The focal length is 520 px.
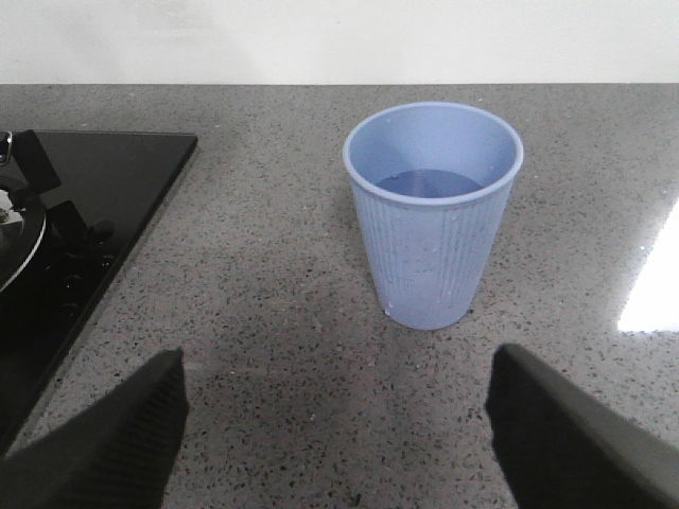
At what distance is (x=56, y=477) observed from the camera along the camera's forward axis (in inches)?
2.66

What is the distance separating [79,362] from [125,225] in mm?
110

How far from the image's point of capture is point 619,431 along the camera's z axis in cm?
7.9

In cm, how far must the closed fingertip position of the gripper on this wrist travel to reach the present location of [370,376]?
16.7

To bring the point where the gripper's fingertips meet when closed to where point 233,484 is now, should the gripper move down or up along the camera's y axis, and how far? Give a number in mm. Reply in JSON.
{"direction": "down", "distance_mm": 81}

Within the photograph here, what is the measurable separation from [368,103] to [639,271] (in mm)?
272

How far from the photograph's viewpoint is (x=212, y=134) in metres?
0.469

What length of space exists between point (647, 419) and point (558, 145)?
23.1 centimetres

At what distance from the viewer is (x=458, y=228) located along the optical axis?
226 millimetres

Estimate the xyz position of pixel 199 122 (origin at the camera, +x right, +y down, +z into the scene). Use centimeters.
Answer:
(-13.4, -11.3, 48.6)

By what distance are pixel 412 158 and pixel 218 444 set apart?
17.9 centimetres

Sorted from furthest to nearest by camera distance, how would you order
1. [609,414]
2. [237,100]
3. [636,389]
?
[237,100], [636,389], [609,414]

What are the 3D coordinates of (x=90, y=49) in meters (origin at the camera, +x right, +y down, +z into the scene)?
(-0.256, -0.196, 0.530)

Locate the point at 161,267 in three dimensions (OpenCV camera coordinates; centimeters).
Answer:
(-12.2, 1.6, 35.1)

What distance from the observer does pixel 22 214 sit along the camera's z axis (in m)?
0.370

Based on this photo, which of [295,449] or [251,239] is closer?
[295,449]

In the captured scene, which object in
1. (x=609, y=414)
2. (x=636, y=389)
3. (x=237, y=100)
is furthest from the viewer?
(x=237, y=100)

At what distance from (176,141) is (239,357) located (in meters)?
0.234

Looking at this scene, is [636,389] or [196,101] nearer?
[636,389]

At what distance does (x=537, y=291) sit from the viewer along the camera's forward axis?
31.2cm

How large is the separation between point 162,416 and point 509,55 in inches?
18.18

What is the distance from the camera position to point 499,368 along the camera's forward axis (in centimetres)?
10.9

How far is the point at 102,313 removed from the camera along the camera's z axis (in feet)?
1.070

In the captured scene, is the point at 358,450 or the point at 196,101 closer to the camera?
the point at 358,450

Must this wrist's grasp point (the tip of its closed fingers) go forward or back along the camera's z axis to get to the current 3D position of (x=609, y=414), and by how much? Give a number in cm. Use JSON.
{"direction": "back", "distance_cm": 3.3}

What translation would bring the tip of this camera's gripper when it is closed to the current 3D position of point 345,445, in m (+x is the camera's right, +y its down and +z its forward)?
(0.000, 0.066, 0.135)

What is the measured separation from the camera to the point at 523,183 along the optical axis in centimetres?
38.5
